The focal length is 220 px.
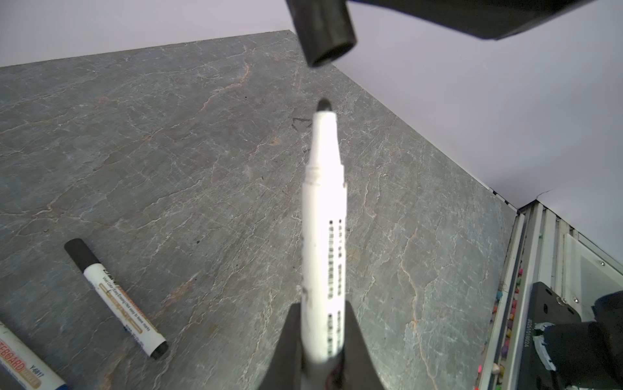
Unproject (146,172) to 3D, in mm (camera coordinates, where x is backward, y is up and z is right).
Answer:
(-281, 23, -217)

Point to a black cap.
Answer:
[323, 30]

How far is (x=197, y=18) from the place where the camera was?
0.44 meters

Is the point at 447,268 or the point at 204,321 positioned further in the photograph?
the point at 447,268

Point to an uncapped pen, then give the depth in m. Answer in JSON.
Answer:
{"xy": [323, 236], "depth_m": 0.059}

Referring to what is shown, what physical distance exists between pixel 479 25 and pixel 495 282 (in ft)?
1.30

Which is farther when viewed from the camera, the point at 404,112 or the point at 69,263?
the point at 404,112

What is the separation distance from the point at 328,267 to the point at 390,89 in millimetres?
606

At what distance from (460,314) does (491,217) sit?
0.21m

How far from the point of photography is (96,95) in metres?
0.32

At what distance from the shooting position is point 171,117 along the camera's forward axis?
1.112 feet

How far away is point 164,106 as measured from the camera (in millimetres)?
346

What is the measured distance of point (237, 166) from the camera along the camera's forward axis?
1.060 ft

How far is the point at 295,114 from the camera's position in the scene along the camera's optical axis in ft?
1.39

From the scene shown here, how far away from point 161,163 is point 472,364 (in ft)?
1.50

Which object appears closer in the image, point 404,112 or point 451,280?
point 451,280

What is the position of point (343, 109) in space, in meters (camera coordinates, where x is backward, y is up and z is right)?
(-0.478, 0.168, 0.061)

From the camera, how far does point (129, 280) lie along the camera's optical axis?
0.714 feet

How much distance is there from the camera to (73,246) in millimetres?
210
